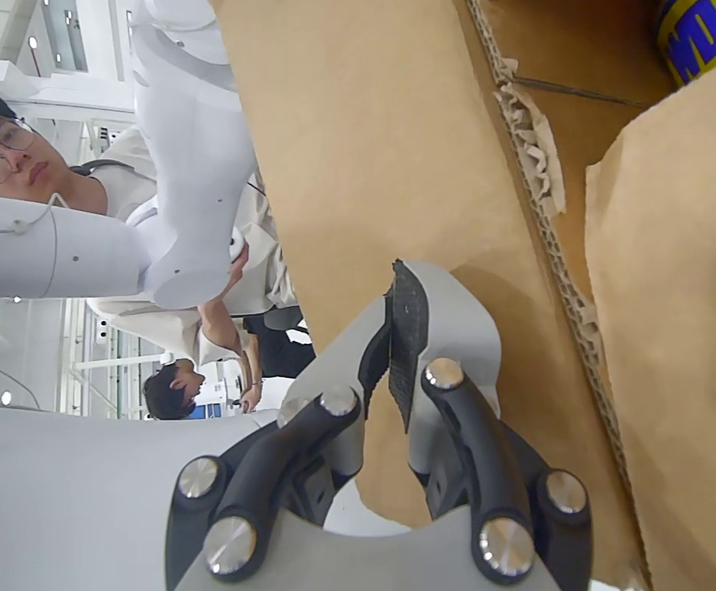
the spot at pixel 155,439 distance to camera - 29 cm.
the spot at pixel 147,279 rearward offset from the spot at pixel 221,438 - 12 cm.
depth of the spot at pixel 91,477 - 24 cm.
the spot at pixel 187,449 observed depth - 29 cm.
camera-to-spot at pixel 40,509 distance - 21 cm.
